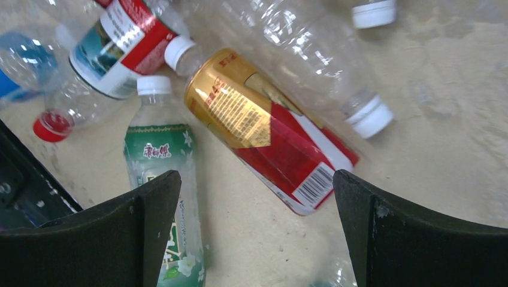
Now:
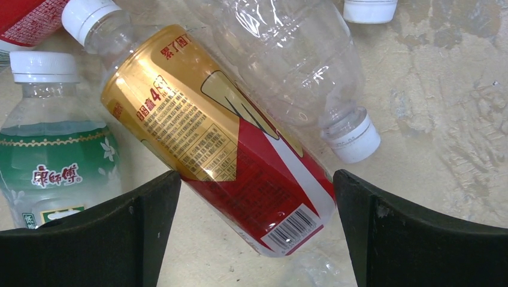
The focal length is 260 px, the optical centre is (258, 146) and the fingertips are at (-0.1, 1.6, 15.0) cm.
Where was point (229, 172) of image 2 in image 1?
[265, 139]
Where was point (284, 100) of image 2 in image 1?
[304, 89]
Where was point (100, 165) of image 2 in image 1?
[182, 148]
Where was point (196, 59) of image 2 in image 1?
[241, 65]
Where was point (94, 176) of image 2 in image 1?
[178, 154]
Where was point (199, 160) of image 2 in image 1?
[244, 132]
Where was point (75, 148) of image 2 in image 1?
[168, 134]
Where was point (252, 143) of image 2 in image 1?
[281, 117]
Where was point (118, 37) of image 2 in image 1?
[195, 62]
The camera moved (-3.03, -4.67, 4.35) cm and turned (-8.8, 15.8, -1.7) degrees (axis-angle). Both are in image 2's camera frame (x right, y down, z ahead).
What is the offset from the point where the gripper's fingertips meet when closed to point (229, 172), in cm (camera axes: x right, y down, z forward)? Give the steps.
In image 1: (265, 139)
Lens distortion: small
Without the rotation = (265, 139) rotated by (8.8, -15.8, 1.7) degrees = (192, 97)
Shift in y = 97 - 172 = -75 px
Pixels from centre = 97 - 146 = -49 px
Depth = (focal length * move down - pixels from centre * move ahead) / shift = (260 * (-4.67) - (-49) * 4.35) / (-75) = (-1214.2 - (-213.15)) / (-75) = -1001.05 / (-75) = 13.3 cm
Right of the camera = (x - centre x) * depth / focal length = (229 - 258) * 13.3 / 260 = -1.5 cm
Down from the camera = (y - centre y) * depth / focal length = (172 - 146) * 13.3 / 260 = 1.3 cm
Offset = (right, down, depth) - fingertips = (-1.5, 1.3, 13.3) - (-0.1, 1.6, 15.0) = (-1.4, -0.3, -1.7) cm
Between the fingers? maybe
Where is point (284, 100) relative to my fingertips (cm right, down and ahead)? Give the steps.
In image 1: (304, 89)
Lens distortion: small
Without the rotation = (304, 89) rotated by (8.8, -15.8, 1.7) degrees = (234, 46)
Shift in y = 46 - 100 = -54 px
Pixels from centre = 46 - 146 = -100 px
Depth = (focal length * move down - pixels from centre * move ahead) / shift = (260 * (-4.67) - (-100) * 4.35) / (-54) = (-1214.2 - (-435)) / (-54) = -779.2 / (-54) = 14.4 cm
Right of the camera = (x - centre x) * depth / focal length = (284 - 258) * 14.4 / 260 = 1.4 cm
Down from the camera = (y - centre y) * depth / focal length = (100 - 146) * 14.4 / 260 = -2.5 cm
Offset = (right, down, depth) - fingertips = (1.4, -2.5, 14.4) - (-0.1, 1.6, 15.0) = (1.5, -4.1, -0.6) cm
Between the fingers? no
